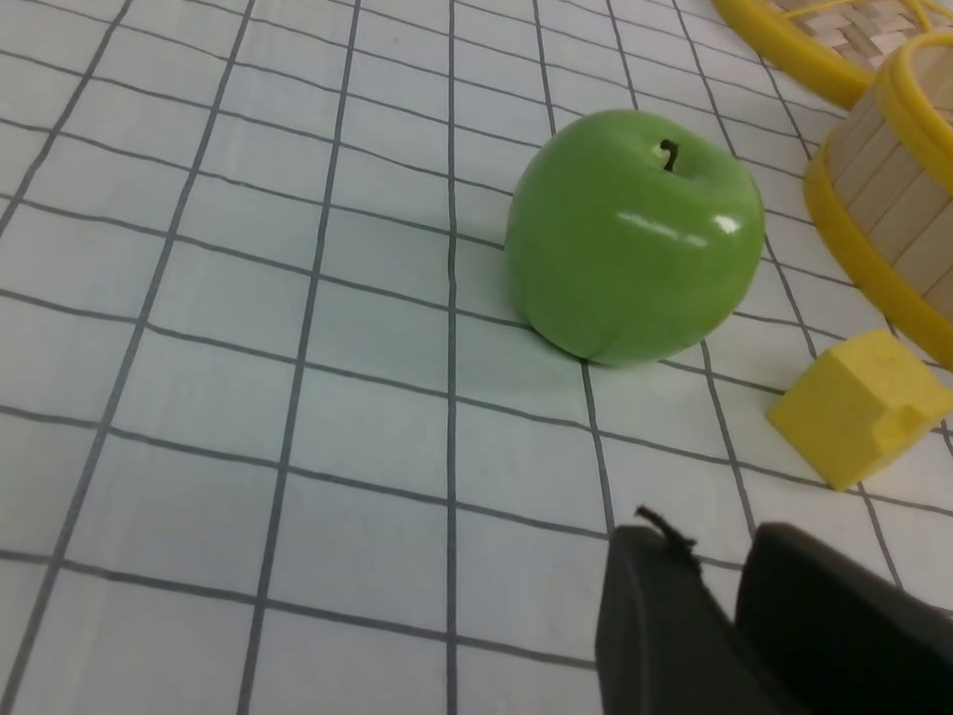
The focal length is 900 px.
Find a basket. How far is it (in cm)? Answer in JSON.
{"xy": [900, 167], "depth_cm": 37.3}
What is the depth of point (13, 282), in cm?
26.4
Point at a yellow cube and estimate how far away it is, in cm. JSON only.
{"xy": [865, 401], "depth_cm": 28.5}
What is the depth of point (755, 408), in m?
0.317
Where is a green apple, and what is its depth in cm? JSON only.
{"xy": [635, 242], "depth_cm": 26.4}
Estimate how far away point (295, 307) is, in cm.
28.9
